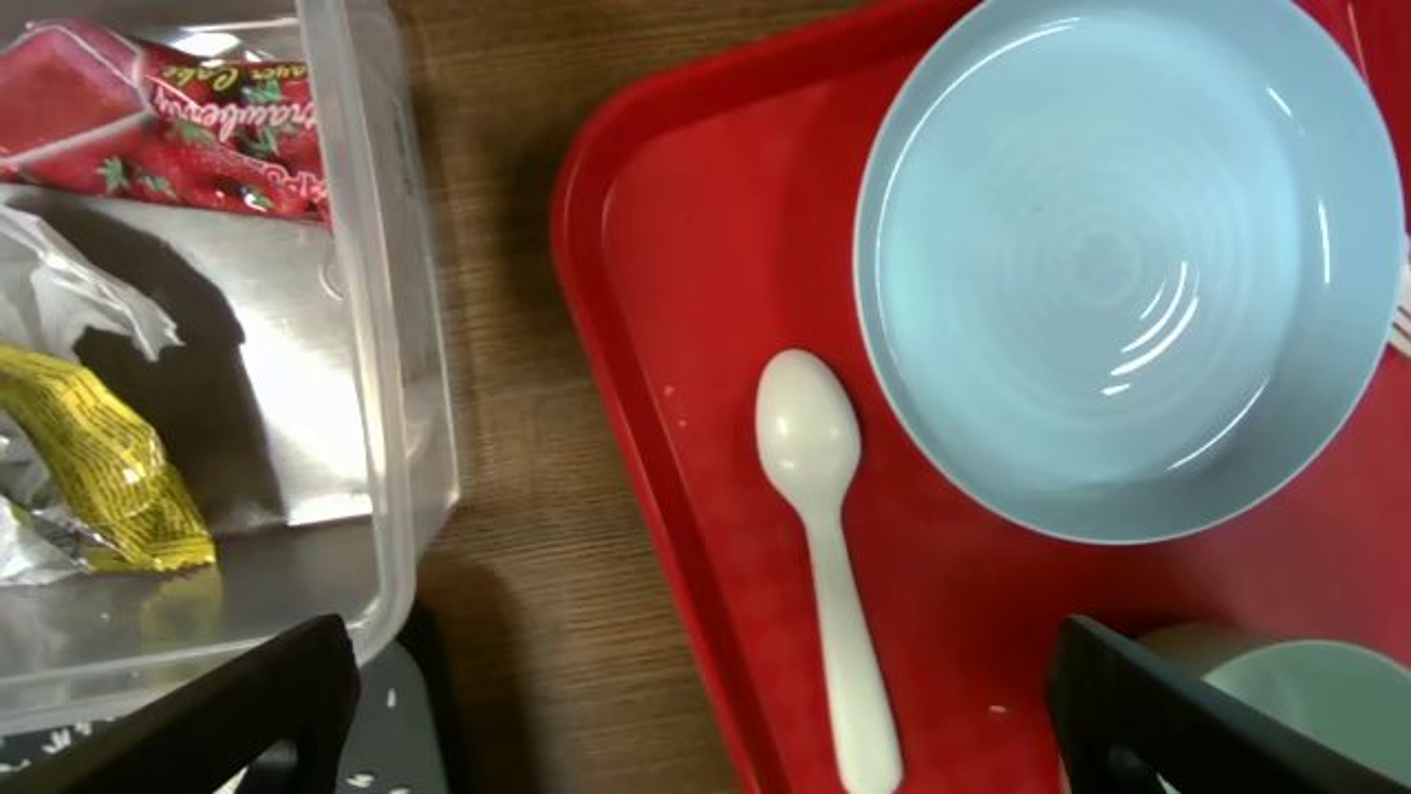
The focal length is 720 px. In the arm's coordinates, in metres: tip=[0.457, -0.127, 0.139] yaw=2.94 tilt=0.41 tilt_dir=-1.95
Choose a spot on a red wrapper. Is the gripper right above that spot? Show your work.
Red wrapper: pixel (179, 120)
Spot straight below the gripper: (670, 480)
Error right in the image ~ -0.137 m
Error up in the image ~ 0.104 m
Image right, in the arm's axes = (cos(yaw), sin(yaw)) = (cos(2.94), sin(2.94)) = (-0.980, 0.200)
Image up, in the arm's axes = (-sin(yaw), cos(yaw)) = (-0.200, -0.980)
Move = error right * image right + error up * image up = -0.137 * (-0.980, 0.200) + 0.104 * (-0.200, -0.980) = (0.113, -0.129) m
Target = tip + move = (0.457, -0.127) + (0.113, -0.129) = (0.570, -0.256) m
Distance to move = sqrt(0.113**2 + (-0.129)**2) = 0.171 m
Lined up (within 0.02 m)? 0.171 >= 0.02, so no
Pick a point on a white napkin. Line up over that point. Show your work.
White napkin: pixel (56, 290)
Spot straight below the gripper: (670, 480)
Error right in the image ~ -0.168 m
Error up in the image ~ 0.057 m
Image right, in the arm's axes = (cos(yaw), sin(yaw)) = (cos(2.94), sin(2.94)) = (-0.980, 0.200)
Image up, in the arm's axes = (-sin(yaw), cos(yaw)) = (-0.200, -0.980)
Move = error right * image right + error up * image up = -0.168 * (-0.980, 0.200) + 0.057 * (-0.200, -0.980) = (0.153, -0.089) m
Target = tip + move = (0.457, -0.127) + (0.153, -0.089) = (0.610, -0.216) m
Distance to move = sqrt(0.153**2 + (-0.089)**2) = 0.177 m
Lined up before the move (within 0.02 m)? 0.177 >= 0.02, so no
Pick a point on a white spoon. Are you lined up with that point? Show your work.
White spoon: pixel (816, 508)
Spot straight below the gripper: (670, 480)
Error right in the image ~ 0.049 m
Error up in the image ~ -0.009 m
Image right, in the arm's axes = (cos(yaw), sin(yaw)) = (cos(2.94), sin(2.94)) = (-0.980, 0.200)
Image up, in the arm's axes = (-sin(yaw), cos(yaw)) = (-0.200, -0.980)
Move = error right * image right + error up * image up = 0.049 * (-0.980, 0.200) + (-0.009) * (-0.200, -0.980) = (-0.046, 0.019) m
Target = tip + move = (0.457, -0.127) + (-0.046, 0.019) = (0.411, -0.108) m
Distance to move = sqrt((-0.046)**2 + 0.019**2) = 0.050 m
Lined up (within 0.02 m)? 0.050 >= 0.02, so no
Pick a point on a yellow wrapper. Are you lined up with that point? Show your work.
Yellow wrapper: pixel (100, 466)
Spot straight below the gripper: (670, 480)
Error right in the image ~ -0.157 m
Error up in the image ~ 0.009 m
Image right, in the arm's axes = (cos(yaw), sin(yaw)) = (cos(2.94), sin(2.94)) = (-0.980, 0.200)
Image up, in the arm's axes = (-sin(yaw), cos(yaw)) = (-0.200, -0.980)
Move = error right * image right + error up * image up = -0.157 * (-0.980, 0.200) + 0.009 * (-0.200, -0.980) = (0.152, -0.040) m
Target = tip + move = (0.457, -0.127) + (0.152, -0.040) = (0.609, -0.167) m
Distance to move = sqrt(0.152**2 + (-0.040)**2) = 0.157 m
Lined up (within 0.02 m)? 0.157 >= 0.02, so no
